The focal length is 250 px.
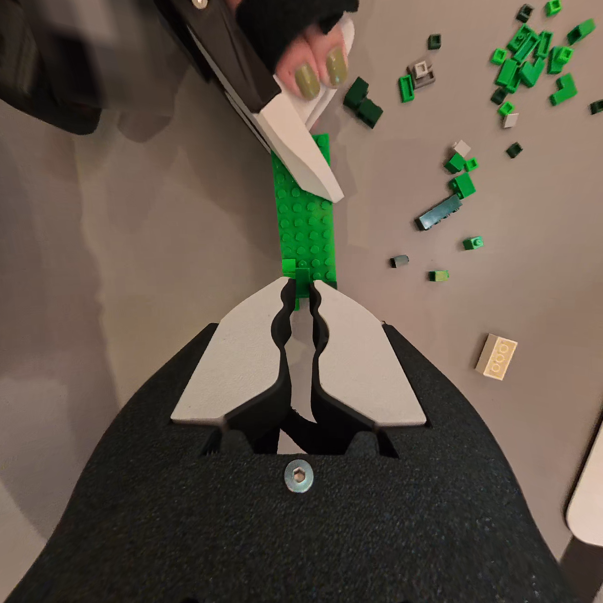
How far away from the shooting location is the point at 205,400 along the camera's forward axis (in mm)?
67

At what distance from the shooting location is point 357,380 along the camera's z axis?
73 millimetres

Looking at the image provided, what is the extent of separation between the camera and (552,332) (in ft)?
0.68

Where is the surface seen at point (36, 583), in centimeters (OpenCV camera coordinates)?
(-4.2, 4.5, 4.0)

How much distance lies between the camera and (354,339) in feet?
0.29

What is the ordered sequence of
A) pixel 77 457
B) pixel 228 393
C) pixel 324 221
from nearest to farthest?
pixel 228 393, pixel 324 221, pixel 77 457

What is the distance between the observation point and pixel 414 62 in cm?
18.0

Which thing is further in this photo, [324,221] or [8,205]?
[8,205]

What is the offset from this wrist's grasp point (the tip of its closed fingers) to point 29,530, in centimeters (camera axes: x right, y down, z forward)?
(-24.1, 21.3, 8.1)

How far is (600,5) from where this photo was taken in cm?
17.8

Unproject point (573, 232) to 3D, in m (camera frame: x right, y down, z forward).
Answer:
(0.211, -0.054, 0.196)

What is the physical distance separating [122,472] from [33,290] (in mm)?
232

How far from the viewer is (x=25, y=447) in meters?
0.21

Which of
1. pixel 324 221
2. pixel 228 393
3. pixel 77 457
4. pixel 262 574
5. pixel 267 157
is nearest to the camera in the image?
pixel 262 574

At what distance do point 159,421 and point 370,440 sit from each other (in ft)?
0.17

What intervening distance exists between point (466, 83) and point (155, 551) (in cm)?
28.4

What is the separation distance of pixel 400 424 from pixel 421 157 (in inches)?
7.84

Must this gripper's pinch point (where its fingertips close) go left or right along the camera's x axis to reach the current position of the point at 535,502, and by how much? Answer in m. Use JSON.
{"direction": "right", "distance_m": 0.207}

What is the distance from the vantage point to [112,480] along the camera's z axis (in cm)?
5.2

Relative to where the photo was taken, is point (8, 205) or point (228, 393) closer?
point (228, 393)

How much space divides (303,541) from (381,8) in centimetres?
28.6

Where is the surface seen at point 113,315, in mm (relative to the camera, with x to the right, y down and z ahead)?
(-151, 11, 203)

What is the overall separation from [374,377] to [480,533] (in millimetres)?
37

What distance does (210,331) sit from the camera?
0.09 m

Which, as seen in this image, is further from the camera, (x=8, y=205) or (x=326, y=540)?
(x=8, y=205)

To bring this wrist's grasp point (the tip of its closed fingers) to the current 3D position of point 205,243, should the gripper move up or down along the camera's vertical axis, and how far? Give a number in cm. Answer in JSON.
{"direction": "up", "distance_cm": 3.6}

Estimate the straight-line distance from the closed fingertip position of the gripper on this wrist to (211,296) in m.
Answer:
0.09
